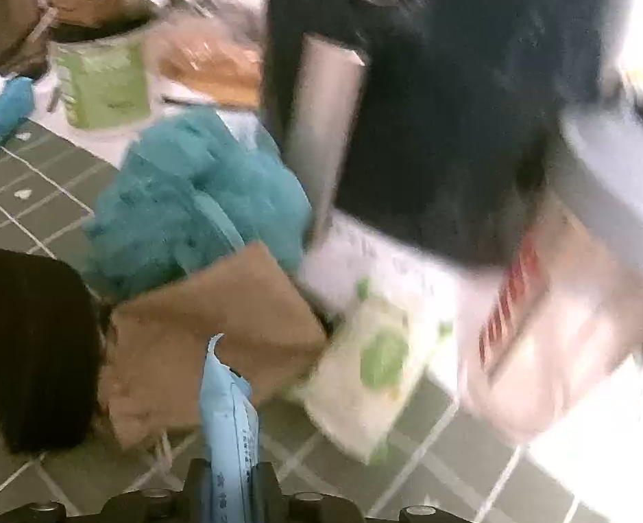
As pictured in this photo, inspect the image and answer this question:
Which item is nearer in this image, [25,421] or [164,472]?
[25,421]

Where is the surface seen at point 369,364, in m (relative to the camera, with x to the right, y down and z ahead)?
(0.025, 0.052, 0.259)

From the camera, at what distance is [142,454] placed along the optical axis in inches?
8.87

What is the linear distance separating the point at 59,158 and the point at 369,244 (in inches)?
10.58

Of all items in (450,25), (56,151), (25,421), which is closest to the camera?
(25,421)

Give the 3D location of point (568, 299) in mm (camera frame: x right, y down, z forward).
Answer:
(101, 11, 191)

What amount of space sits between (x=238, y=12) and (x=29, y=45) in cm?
24.0

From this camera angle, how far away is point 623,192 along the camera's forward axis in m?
0.151

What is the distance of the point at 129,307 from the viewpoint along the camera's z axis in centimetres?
24.1

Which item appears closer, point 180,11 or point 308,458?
point 308,458

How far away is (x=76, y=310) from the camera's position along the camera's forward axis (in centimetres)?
22.7

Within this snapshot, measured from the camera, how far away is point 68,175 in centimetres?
38.1

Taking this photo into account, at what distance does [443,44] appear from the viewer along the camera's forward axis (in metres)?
0.250

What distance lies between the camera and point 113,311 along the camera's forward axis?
0.801ft

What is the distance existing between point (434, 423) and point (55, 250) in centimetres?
26.6

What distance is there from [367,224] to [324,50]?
14.5 cm

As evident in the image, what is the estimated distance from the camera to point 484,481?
0.242 m

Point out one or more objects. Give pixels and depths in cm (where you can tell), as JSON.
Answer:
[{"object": "green-and-white packet", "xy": [375, 368], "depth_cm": 25.8}, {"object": "teal mesh bath puff", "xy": [189, 195]}, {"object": "tan cloth", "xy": [210, 320], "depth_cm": 24.3}, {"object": "light blue printed packet", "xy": [230, 422], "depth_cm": 13.0}]
